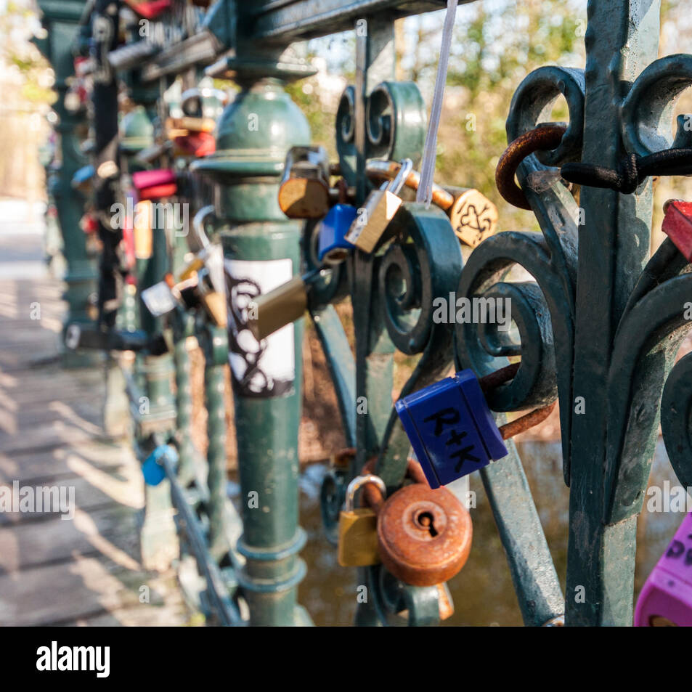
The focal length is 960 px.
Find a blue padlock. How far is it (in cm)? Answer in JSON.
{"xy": [450, 428], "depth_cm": 37.0}
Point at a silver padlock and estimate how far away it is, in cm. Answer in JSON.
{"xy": [377, 211], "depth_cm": 43.4}
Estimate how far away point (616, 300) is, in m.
0.317
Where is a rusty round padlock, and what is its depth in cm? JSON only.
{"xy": [423, 534], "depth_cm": 42.7}
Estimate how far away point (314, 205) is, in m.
0.510
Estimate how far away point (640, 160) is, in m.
0.297
